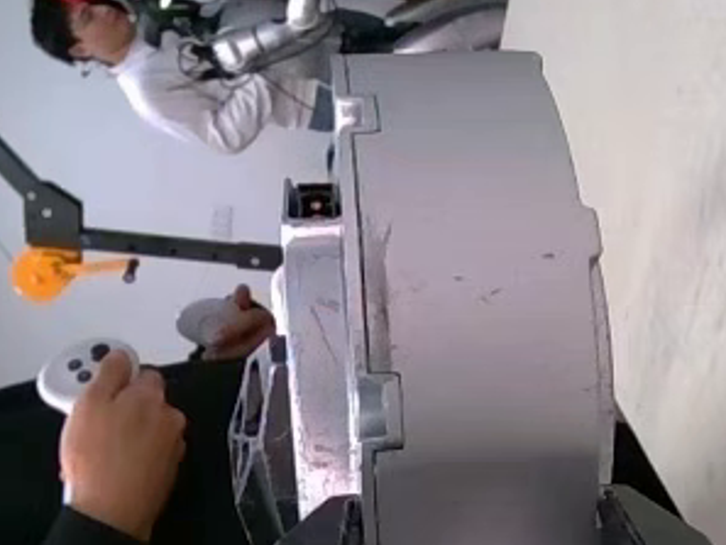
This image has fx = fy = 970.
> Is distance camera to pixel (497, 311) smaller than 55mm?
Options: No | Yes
No
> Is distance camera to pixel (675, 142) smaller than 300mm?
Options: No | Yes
No
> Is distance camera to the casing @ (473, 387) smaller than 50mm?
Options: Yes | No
No
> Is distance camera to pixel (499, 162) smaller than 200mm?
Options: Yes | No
Yes
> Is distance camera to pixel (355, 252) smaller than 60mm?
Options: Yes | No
No
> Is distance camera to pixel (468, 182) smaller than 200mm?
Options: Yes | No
Yes
